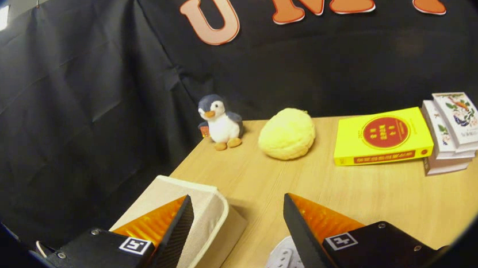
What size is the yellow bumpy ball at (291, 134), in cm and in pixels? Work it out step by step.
Physical size ≈ 14.9 cm
Edges: (264, 126), (313, 142)
Size in pixels = √((313 − 264)² + (142 − 126)²) = 52 px
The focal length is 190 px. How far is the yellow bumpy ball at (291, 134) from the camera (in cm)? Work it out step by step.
Depth = focal length × physical size / size in pixels = 190 × 14.9 / 52 = 54.4 cm
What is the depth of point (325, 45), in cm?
53.9
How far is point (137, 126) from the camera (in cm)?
93.4
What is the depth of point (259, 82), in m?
0.804
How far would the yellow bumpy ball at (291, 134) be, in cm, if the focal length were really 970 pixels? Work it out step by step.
Depth = focal length × physical size / size in pixels = 970 × 14.9 / 52 = 277.9 cm
